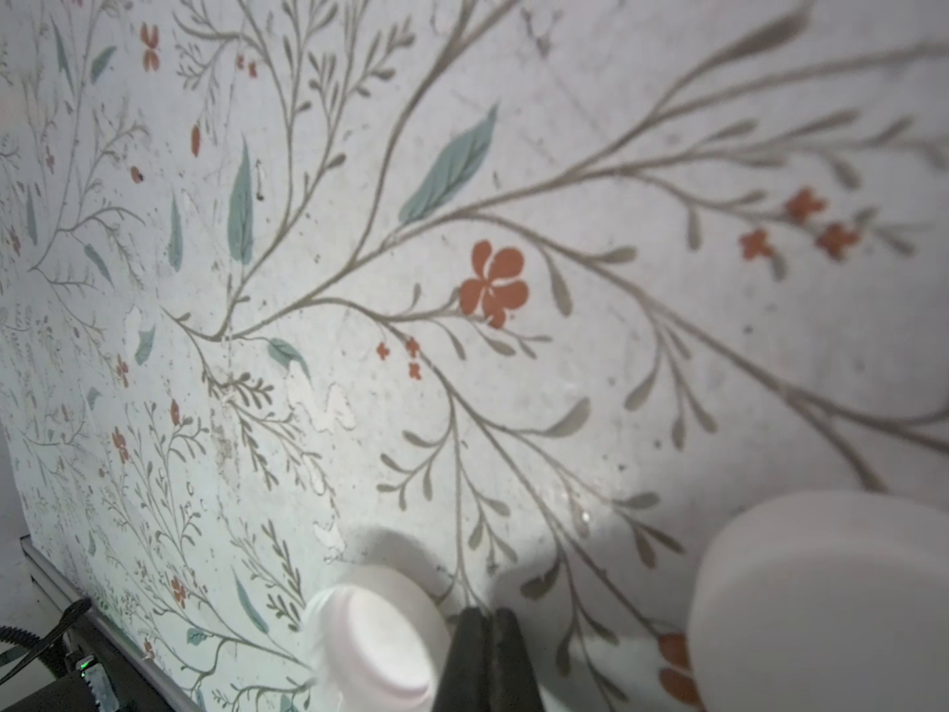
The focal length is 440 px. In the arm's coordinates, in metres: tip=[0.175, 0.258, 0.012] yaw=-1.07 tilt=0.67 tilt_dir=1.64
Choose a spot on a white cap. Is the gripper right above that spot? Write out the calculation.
White cap: at (378, 636)
Going straight down, the gripper lands at: (500, 628)
Offset right in the image: about -0.040 m
Offset up in the image: about -0.019 m
Image right, in the arm's axes = (cos(yaw), sin(yaw)) = (cos(-1.07), sin(-1.07)) = (0.480, -0.877)
Image up, in the arm's axes = (-sin(yaw), cos(yaw)) = (0.877, 0.480)
Move = offset right * image right + offset up * image up = -0.040 * (0.480, -0.877) + (-0.019) * (0.877, 0.480) = (-0.036, 0.026) m
Goal = tip + move = (0.175, 0.258) + (-0.036, 0.026) = (0.139, 0.284) m
Distance to move = sqrt((-0.036)^2 + 0.026^2) = 0.044 m
Lined up (within 0.02 m)? 0.044 >= 0.02, so no
